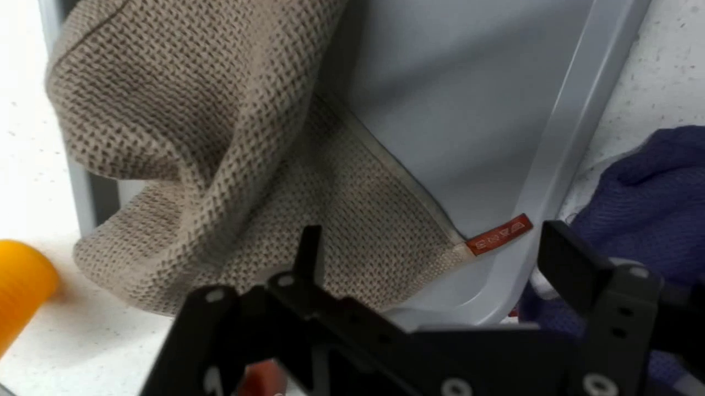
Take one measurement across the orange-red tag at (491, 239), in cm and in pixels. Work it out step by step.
Actual size: about 4.4 cm
Edge pixels: (471, 250), (529, 220)
Size in the image = sqrt((529 - 471)^2 + (250 - 220)^2) = 65 px
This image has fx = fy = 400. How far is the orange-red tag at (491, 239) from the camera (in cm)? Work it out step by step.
Distance from the camera = focal length * actual size / size in the image = 400 * 4.4 / 65 = 27.1 cm
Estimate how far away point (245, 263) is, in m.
0.24
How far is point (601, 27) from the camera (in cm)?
21.7
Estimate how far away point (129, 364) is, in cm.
34.7
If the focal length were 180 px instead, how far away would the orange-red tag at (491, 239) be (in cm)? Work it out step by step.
Distance from the camera = focal length * actual size / size in the image = 180 * 4.4 / 65 = 12.2 cm
